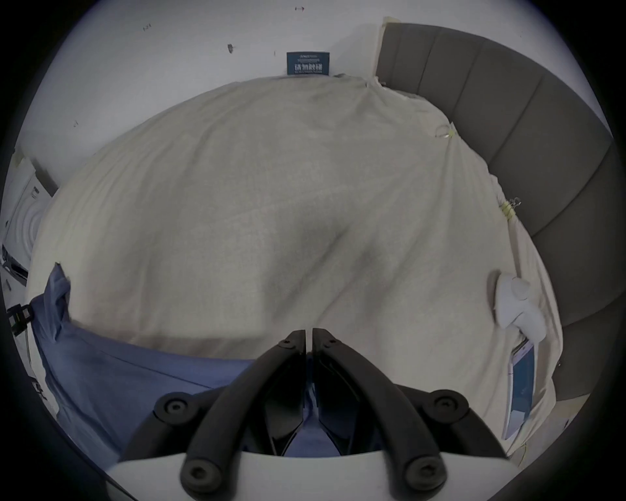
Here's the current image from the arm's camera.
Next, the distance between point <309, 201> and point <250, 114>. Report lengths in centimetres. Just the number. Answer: 27.8
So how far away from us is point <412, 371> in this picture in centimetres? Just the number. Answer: 12.1
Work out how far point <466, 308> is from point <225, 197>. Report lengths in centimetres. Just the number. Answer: 29.0
